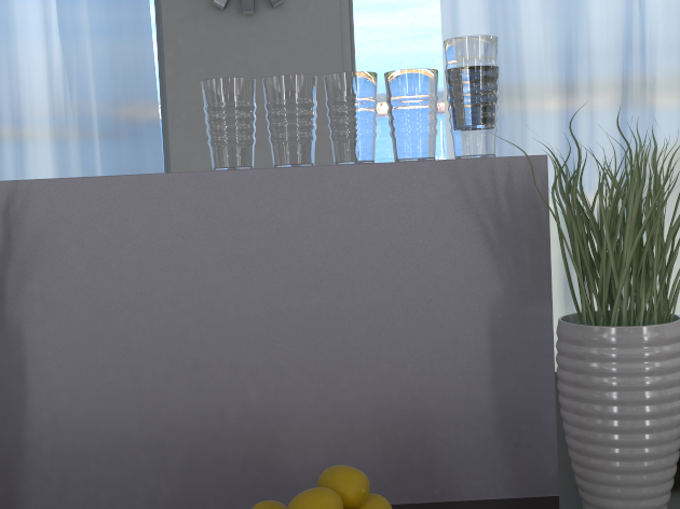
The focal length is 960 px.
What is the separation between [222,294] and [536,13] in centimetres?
324

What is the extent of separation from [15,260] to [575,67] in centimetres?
339

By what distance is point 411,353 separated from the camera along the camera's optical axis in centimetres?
124

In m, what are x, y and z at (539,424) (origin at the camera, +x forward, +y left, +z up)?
(1.25, -0.26, -0.22)

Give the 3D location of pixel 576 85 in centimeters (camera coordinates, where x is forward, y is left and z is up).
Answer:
(419, -104, 74)

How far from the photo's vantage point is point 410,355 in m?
1.24

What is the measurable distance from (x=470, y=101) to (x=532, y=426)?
43 centimetres

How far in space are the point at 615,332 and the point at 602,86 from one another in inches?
130

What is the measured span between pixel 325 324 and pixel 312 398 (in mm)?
99

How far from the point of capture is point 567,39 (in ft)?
13.6

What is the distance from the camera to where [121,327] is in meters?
1.23

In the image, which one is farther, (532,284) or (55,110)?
(55,110)

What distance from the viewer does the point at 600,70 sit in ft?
13.7

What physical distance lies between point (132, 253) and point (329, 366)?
29 cm

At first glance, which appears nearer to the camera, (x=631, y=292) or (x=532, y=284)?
(x=631, y=292)

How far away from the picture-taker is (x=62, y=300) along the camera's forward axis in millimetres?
1227

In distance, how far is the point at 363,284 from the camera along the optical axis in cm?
124

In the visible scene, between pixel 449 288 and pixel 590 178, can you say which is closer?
pixel 449 288

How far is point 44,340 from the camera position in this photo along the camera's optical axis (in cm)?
123

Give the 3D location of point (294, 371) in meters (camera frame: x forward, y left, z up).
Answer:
(1.24, 0.06, -0.15)

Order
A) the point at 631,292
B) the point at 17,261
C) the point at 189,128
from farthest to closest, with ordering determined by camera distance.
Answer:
the point at 189,128, the point at 17,261, the point at 631,292

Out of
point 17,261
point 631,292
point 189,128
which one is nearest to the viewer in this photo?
point 631,292

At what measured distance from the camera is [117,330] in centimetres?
123
